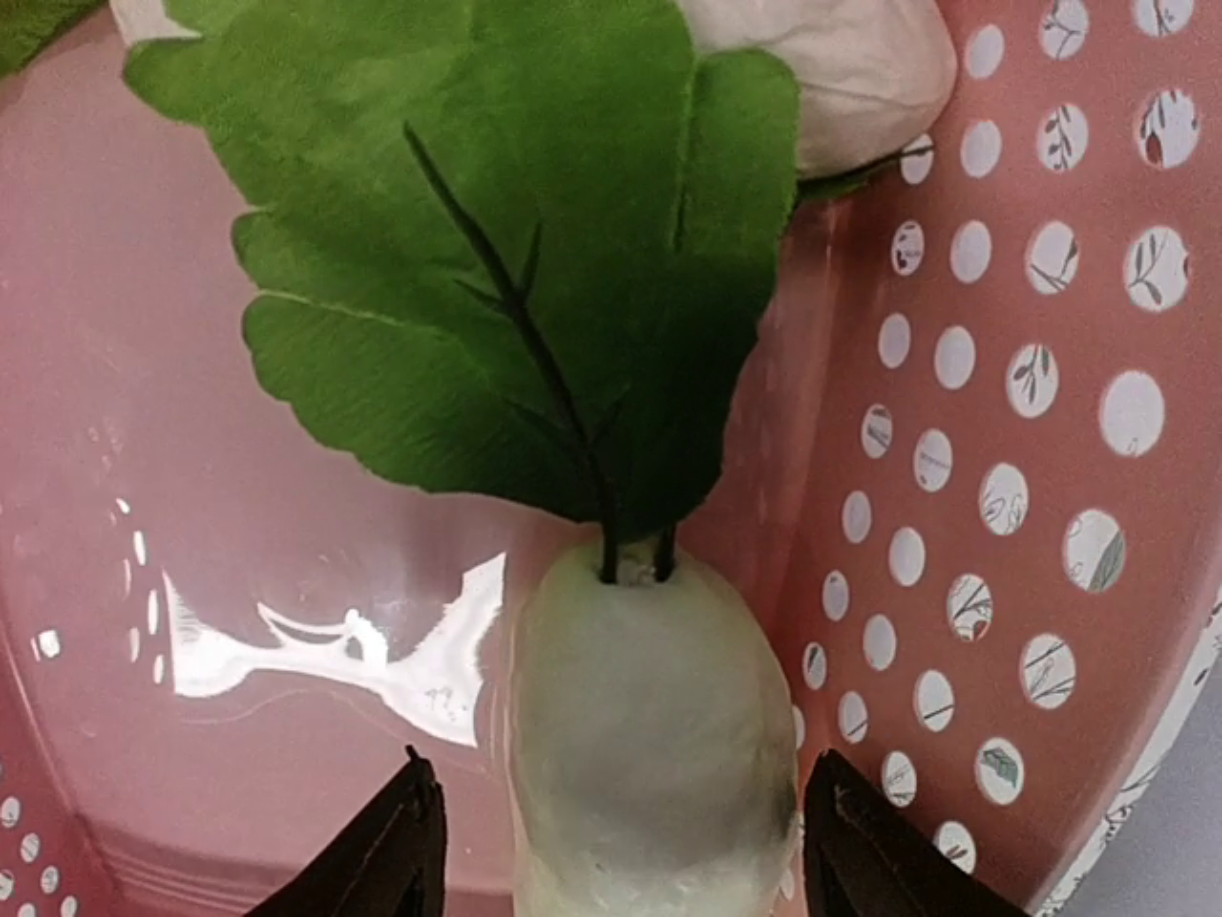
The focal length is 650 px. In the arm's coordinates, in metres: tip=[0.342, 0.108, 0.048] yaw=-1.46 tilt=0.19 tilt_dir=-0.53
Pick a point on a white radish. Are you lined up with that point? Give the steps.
White radish: at (650, 746)
Going straight down, the gripper lands at: (622, 788)
Offset right in the picture ≈ 0.003 m
Offset up in the picture ≈ 0.016 m
Picture right, in the arm's axes = (cos(yaw), sin(yaw)) = (cos(-1.46), sin(-1.46)) = (0.111, -0.994)
Picture up, in the arm's axes = (-sin(yaw), cos(yaw)) = (0.994, 0.111)
Move = offset right × picture right + offset up × picture up = 0.003 × (0.111, -0.994) + 0.016 × (0.994, 0.111) = (0.016, -0.001) m
Target = tip + move = (0.342, 0.108) + (0.016, -0.001) = (0.358, 0.107) m
Length of the move = √(0.016² + (-0.001)²) = 0.016 m
Lined up (within 0.02 m)? 0.016 < 0.02, so yes
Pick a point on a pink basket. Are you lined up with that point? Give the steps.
Pink basket: at (993, 478)
Going straight down, the gripper lands at: (622, 788)
Offset right in the picture ≈ 0.045 m
Offset up in the picture ≈ 0.052 m
Picture right, in the arm's axes = (cos(yaw), sin(yaw)) = (cos(-1.46), sin(-1.46)) = (0.111, -0.994)
Picture up, in the arm's axes = (-sin(yaw), cos(yaw)) = (0.994, 0.111)
Move = offset right × picture right + offset up × picture up = 0.045 × (0.111, -0.994) + 0.052 × (0.994, 0.111) = (0.057, -0.039) m
Target = tip + move = (0.342, 0.108) + (0.057, -0.039) = (0.399, 0.069) m
Length of the move = √(0.057² + (-0.039)²) = 0.069 m
Lined up (within 0.02 m)? 0.069 ≥ 0.02, so no
